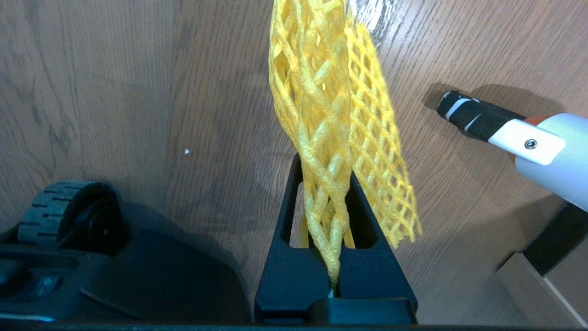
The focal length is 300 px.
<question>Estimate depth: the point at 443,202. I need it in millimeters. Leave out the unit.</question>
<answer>472</answer>
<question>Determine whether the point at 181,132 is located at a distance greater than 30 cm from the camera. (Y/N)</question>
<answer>Y.</answer>
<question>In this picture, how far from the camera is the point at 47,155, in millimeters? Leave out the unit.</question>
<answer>460</answer>
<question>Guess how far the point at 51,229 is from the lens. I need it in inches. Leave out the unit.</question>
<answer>14.7</answer>
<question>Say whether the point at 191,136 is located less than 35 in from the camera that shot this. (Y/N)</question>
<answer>Y.</answer>
